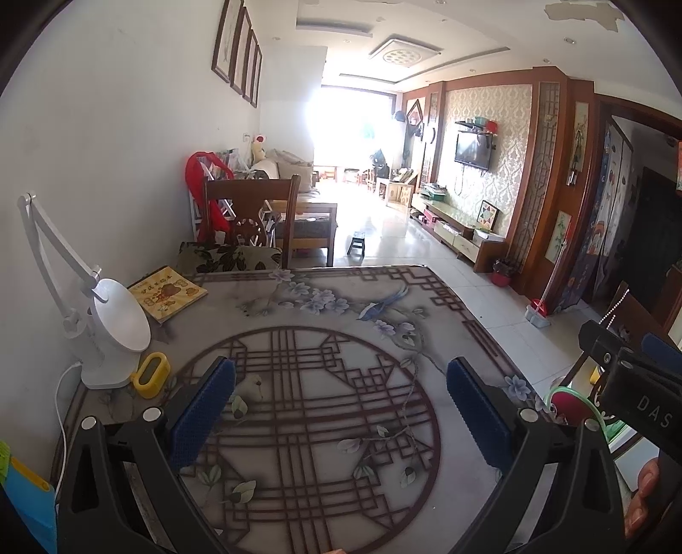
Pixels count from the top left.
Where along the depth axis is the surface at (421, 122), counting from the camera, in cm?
384.1
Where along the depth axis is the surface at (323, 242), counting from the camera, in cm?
229.6
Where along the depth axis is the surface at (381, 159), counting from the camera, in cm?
479.9
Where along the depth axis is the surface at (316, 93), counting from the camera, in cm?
286.9
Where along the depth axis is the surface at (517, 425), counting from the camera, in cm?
6.1
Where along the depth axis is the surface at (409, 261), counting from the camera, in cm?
264.6
